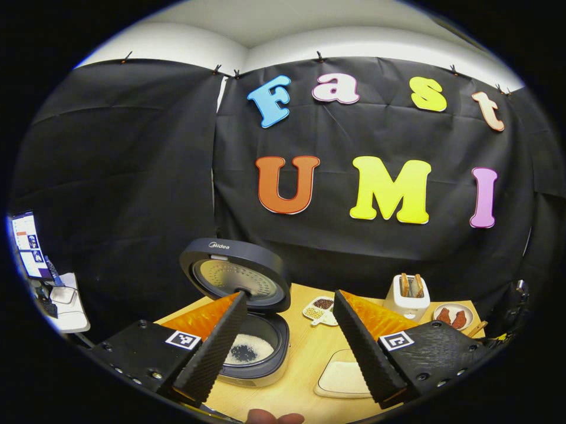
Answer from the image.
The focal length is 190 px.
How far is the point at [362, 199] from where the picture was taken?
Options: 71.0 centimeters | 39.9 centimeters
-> 71.0 centimeters
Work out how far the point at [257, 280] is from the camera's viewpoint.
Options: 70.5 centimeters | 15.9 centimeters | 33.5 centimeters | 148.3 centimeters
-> 33.5 centimeters
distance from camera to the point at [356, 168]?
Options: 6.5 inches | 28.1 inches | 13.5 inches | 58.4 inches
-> 28.1 inches
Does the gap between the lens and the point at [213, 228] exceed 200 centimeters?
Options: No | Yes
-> No
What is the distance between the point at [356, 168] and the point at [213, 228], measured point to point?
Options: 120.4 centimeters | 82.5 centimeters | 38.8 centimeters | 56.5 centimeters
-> 82.5 centimeters
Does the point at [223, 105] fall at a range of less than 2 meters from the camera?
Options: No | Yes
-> Yes
